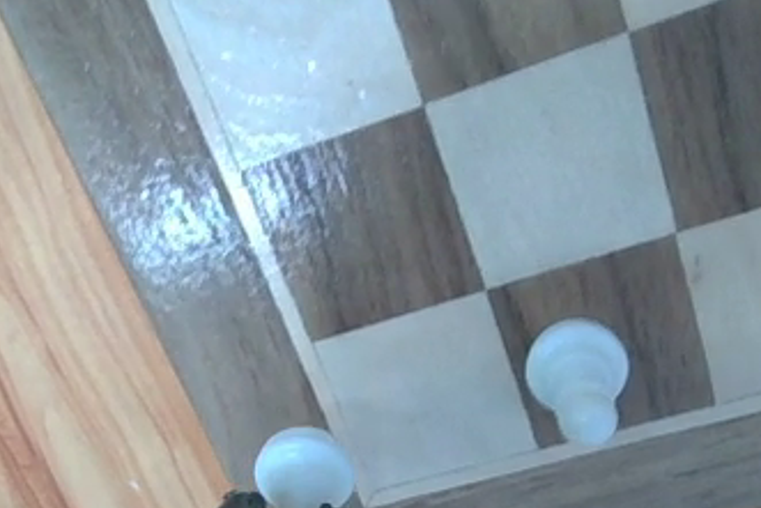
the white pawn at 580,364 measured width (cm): 1.5
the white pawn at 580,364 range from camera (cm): 15.3
